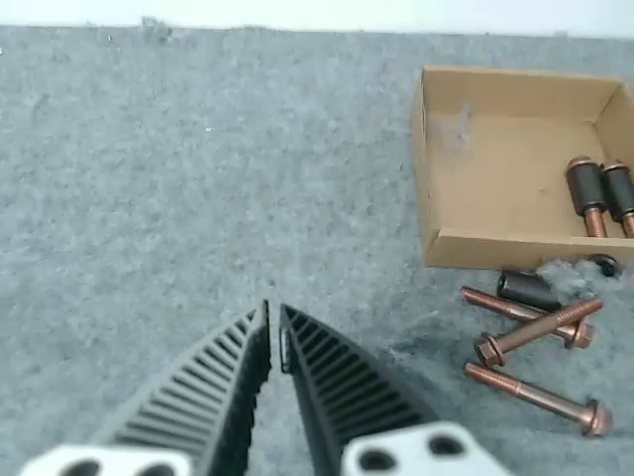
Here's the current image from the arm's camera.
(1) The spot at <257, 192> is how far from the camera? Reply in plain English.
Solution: About 327 millimetres from the camera.
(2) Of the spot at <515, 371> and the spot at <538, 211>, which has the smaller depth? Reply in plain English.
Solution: The spot at <515, 371> is closest.
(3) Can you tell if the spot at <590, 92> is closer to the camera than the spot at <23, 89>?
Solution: yes
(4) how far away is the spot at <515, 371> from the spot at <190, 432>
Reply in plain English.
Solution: About 221 millimetres, straight-line.
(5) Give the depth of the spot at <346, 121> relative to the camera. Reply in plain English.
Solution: The depth is 372 millimetres.
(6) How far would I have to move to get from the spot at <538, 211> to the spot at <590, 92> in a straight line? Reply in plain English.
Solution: approx 109 millimetres
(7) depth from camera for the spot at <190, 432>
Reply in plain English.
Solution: It's 80 millimetres away.
